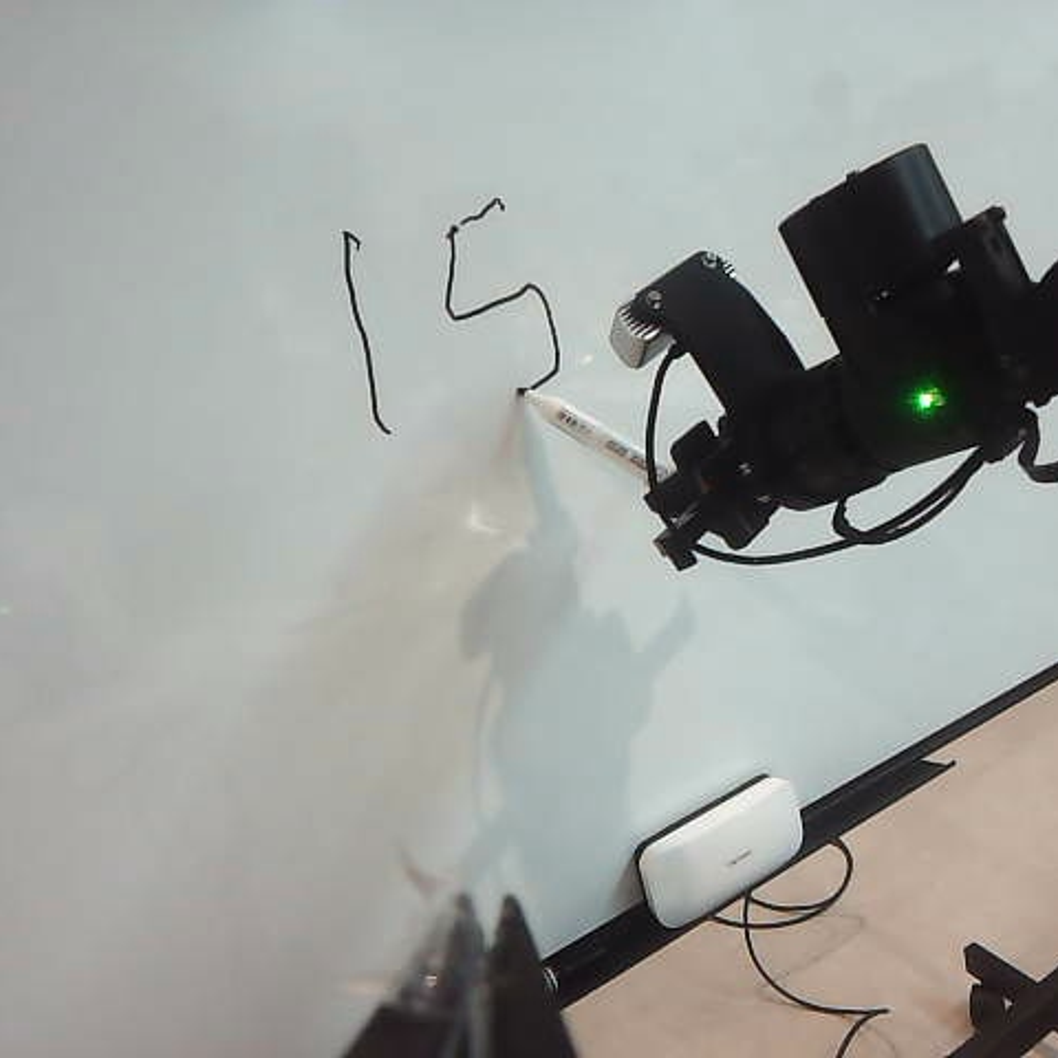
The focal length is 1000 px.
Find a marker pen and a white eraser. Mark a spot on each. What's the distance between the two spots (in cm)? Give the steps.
Marker pen: at (594, 439), depth ≈ 60.1 cm
White eraser: at (721, 849), depth ≈ 68.7 cm
Offset in the image plane ≈ 28.8 cm
Depth offset = 68.7 − 60.1 = 8.6 cm
Distance = √(offset in the image plane² + depth offset²) = √(28.8² + 8.6²) = 30.1 cm
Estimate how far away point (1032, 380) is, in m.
0.362
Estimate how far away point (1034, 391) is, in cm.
36.4
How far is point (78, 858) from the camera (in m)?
0.511
